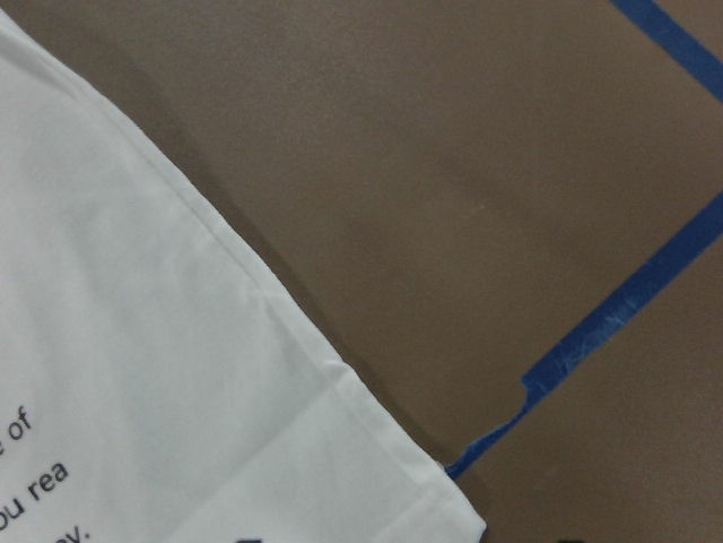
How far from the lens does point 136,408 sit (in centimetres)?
18.9

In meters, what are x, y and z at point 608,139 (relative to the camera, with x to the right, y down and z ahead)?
(0.084, -0.045, 0.180)

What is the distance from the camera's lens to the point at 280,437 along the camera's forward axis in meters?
0.18

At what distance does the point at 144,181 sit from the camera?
0.20m

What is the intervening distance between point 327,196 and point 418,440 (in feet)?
0.30

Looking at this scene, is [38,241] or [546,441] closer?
[546,441]

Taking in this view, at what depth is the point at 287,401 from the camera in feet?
0.60

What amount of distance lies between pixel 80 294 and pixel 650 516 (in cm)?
21.3

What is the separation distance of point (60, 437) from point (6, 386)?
29 millimetres

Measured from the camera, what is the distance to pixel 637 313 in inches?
6.83

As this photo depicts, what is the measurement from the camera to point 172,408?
0.19 metres

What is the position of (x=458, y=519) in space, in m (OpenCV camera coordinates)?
(0.031, 0.083, 0.173)

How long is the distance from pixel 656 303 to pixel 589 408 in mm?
41

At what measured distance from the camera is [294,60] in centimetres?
19.6

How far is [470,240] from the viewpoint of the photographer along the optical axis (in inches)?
7.18

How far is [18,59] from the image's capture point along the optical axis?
20.7 cm

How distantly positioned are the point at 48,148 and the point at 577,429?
8.68 inches

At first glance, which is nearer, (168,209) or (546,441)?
(546,441)

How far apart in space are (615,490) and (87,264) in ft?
0.66

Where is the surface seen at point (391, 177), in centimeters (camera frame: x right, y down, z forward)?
(1.0, -3.3, 18.8)
